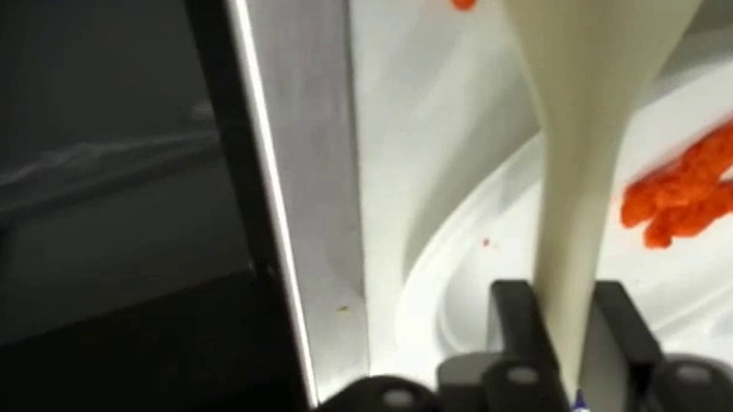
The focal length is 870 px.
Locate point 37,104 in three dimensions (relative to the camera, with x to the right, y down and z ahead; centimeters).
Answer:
(-15.1, -4.6, 41.1)

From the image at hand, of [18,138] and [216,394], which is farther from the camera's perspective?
[18,138]

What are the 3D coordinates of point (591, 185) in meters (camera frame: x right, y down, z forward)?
(0.039, -0.004, 0.150)

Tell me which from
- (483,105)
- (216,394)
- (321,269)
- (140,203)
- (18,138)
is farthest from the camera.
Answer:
(140,203)

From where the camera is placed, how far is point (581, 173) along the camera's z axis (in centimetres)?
14.9

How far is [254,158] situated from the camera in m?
0.162

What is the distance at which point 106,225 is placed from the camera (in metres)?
0.434

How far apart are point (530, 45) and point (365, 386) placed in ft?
0.213

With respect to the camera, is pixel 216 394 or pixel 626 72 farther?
pixel 216 394

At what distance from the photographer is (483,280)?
0.735 feet

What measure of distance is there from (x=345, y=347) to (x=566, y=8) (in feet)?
0.380

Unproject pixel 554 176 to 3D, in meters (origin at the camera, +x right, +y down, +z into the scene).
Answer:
(0.033, -0.005, 0.153)

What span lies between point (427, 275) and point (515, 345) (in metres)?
0.048

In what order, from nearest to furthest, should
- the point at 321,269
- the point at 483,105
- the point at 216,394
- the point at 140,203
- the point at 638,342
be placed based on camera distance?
the point at 638,342
the point at 483,105
the point at 321,269
the point at 216,394
the point at 140,203

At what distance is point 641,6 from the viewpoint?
0.141 metres

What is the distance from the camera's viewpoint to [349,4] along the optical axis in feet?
0.454

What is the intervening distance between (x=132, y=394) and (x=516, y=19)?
0.639 feet

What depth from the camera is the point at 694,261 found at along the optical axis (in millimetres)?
257

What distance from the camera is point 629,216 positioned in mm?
212

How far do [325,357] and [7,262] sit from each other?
0.846 feet

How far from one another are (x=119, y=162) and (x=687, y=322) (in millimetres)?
266

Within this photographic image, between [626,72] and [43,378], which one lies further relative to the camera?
[43,378]

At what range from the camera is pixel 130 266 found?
0.447 metres
